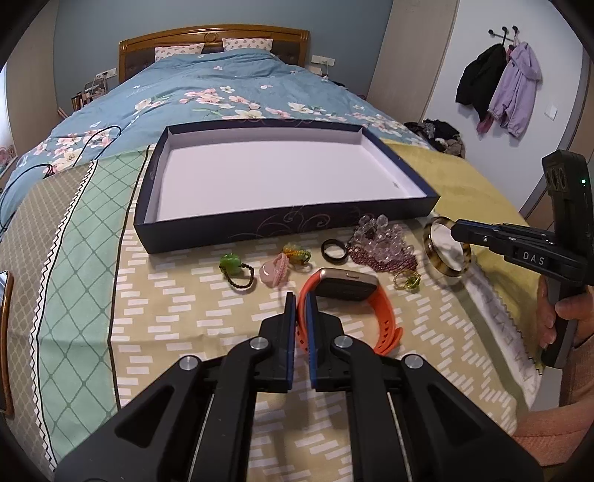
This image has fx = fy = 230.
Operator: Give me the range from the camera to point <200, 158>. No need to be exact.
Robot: 243 millimeters.
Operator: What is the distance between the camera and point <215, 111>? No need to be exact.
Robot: 481 millimeters.
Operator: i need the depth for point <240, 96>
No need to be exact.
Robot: 694 millimeters.
